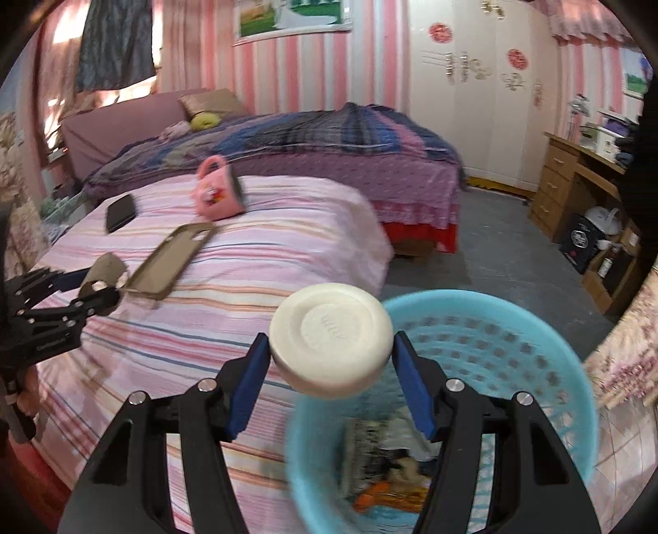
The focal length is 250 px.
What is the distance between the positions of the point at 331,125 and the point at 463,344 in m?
1.04

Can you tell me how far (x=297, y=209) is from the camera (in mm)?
355

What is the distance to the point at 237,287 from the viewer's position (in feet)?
0.76

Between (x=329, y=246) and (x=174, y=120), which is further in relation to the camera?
(x=174, y=120)

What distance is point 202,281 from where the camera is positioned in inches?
9.44

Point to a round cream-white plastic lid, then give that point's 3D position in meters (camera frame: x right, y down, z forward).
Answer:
(331,338), at (0.001, 0.029, 0.104)

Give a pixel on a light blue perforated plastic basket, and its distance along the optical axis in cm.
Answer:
[485, 341], 21.8 cm

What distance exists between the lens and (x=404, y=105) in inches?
86.31

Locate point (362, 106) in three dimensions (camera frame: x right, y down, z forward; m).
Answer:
(0.342, -1.711, 2.242)

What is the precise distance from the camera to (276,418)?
0.462 feet

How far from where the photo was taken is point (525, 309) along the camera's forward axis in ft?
2.70

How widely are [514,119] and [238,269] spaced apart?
8.367ft

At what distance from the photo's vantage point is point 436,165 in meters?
0.75

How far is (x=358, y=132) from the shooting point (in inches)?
33.95

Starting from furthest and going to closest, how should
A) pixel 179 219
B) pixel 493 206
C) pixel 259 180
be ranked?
pixel 493 206, pixel 259 180, pixel 179 219

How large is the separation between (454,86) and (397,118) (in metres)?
0.71

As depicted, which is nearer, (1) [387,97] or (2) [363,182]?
(2) [363,182]

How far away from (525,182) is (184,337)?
2.77 m

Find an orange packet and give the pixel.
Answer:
(386, 496)

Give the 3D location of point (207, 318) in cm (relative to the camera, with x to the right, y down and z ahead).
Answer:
(-10.9, 4.4, 20.4)
